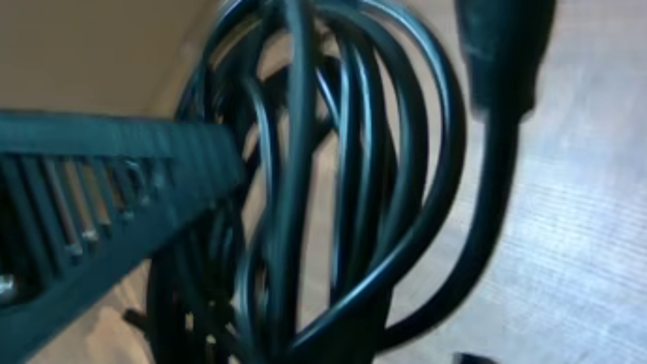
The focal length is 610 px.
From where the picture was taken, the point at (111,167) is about 13.0 cm away.
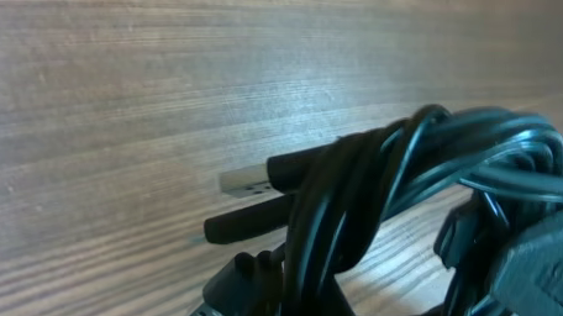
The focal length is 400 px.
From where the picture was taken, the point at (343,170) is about 9.1 cm away.
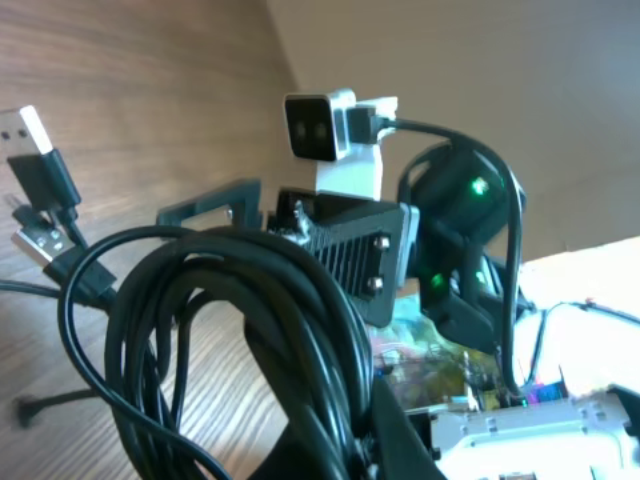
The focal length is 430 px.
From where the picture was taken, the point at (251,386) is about 47.6 cm away.
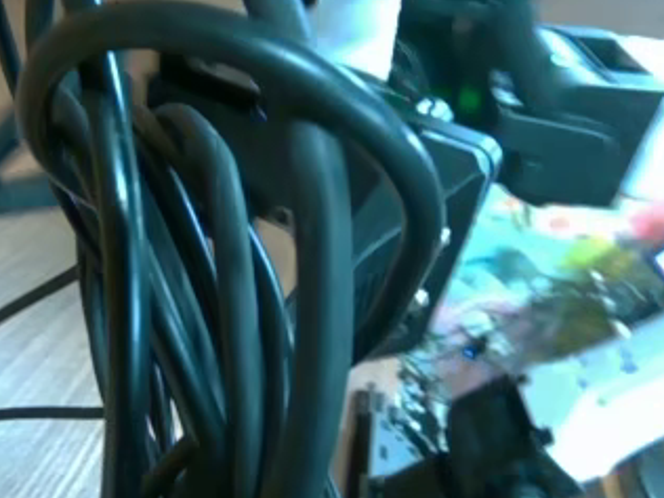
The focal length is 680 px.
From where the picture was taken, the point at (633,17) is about 86.5 cm away.
